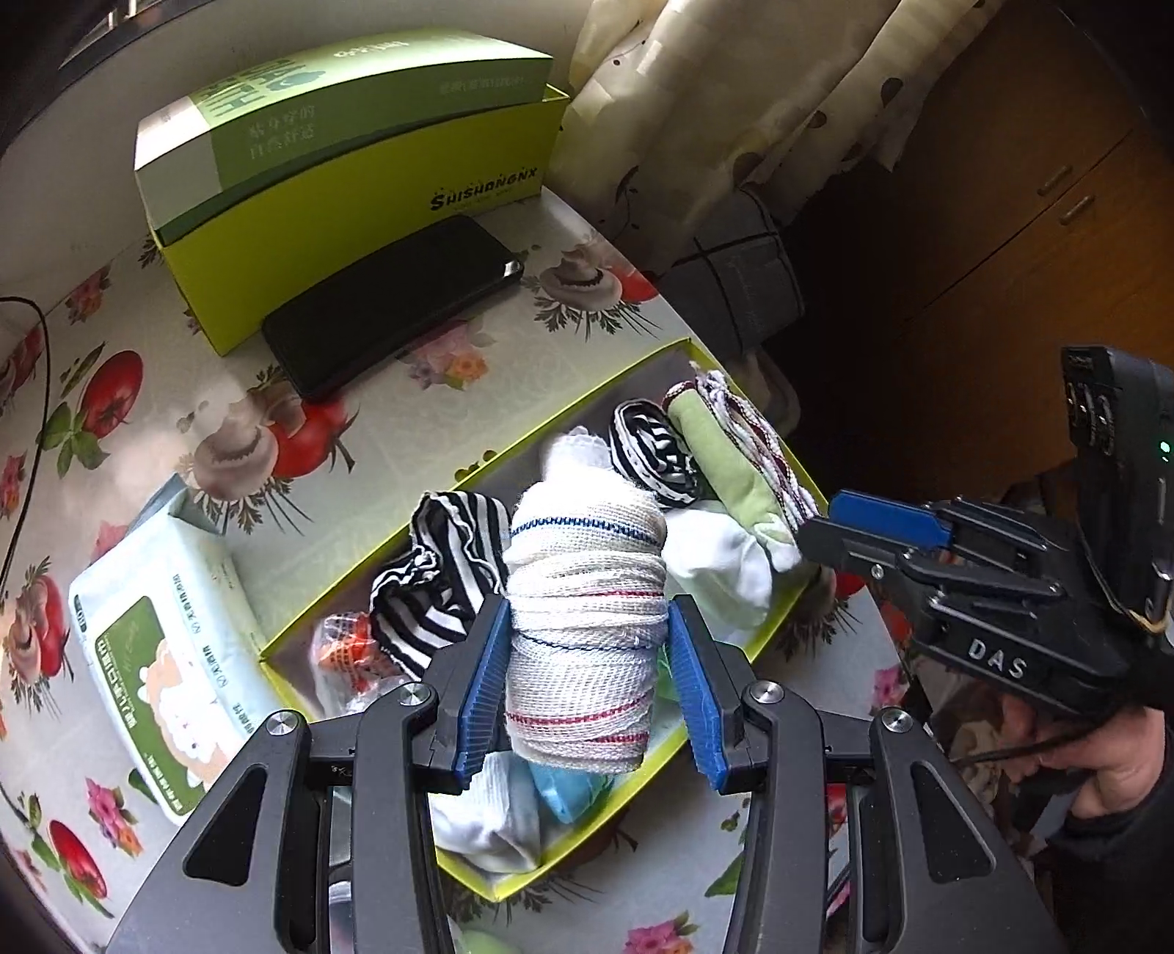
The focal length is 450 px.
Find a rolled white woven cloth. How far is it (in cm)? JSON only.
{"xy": [584, 617], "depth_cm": 10.7}
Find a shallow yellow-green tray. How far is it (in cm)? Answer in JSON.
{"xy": [538, 455], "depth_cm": 21.6}
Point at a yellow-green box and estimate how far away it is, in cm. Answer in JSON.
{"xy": [353, 199], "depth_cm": 19.1}
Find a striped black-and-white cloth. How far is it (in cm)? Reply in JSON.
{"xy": [441, 580], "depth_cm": 16.7}
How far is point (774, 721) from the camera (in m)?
0.069
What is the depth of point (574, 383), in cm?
26.2
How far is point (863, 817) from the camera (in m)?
0.054
